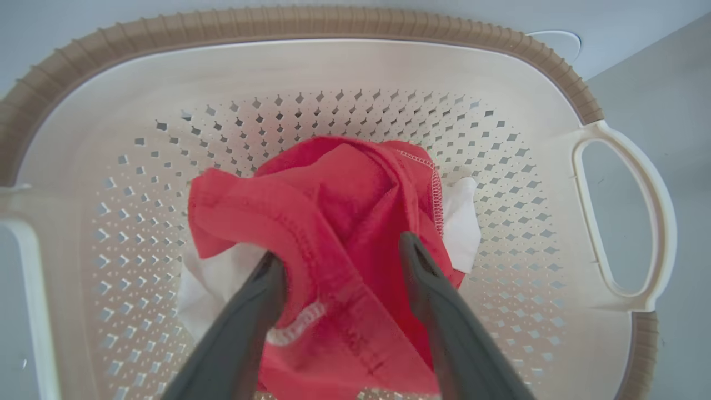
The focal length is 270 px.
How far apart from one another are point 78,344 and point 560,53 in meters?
0.38

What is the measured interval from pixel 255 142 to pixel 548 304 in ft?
0.77

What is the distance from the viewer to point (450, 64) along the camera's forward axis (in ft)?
0.56

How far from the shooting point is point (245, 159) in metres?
0.20

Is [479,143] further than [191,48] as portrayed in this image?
Yes

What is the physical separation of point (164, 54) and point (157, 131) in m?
0.05

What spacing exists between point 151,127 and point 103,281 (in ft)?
0.30

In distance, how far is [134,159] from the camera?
15.6 cm

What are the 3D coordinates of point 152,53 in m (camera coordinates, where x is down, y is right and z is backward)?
(-0.075, -0.094, -0.119)

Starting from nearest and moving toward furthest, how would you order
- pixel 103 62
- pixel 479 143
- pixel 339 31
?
pixel 103 62 < pixel 339 31 < pixel 479 143

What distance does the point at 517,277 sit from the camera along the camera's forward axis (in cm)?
20.3

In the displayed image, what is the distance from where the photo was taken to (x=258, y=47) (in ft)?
0.44

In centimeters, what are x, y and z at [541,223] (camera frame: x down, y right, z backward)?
(0.6, 13.0, -18.8)

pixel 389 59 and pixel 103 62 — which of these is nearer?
pixel 103 62

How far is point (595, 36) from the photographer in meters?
0.20

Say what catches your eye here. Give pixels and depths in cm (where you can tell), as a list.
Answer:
- clothes (344,189)
- basket (311,23): 14.0 cm

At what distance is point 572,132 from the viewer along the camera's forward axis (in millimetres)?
162

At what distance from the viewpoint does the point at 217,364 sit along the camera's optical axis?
5.8cm
